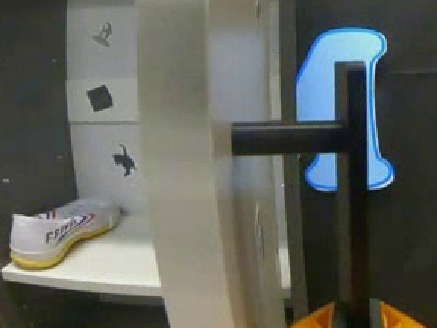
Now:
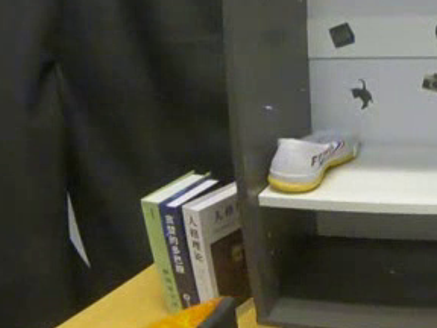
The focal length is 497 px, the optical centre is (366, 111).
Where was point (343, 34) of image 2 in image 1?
[101, 97]
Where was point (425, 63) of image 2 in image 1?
hidden
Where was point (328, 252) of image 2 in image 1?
[106, 321]
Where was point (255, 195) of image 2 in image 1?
out of view
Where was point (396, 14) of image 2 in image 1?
hidden
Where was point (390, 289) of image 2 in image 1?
out of view
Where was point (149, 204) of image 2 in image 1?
out of view
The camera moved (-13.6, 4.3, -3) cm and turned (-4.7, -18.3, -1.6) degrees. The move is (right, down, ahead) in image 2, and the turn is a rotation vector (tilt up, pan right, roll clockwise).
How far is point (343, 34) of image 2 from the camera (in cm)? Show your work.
Match in image 1: (101, 97)
Lens distortion: too large to triangulate
Depth ≈ 79.6 cm
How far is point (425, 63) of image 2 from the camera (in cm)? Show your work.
Match in image 1: hidden, so can't triangulate
Depth ≈ 77.9 cm
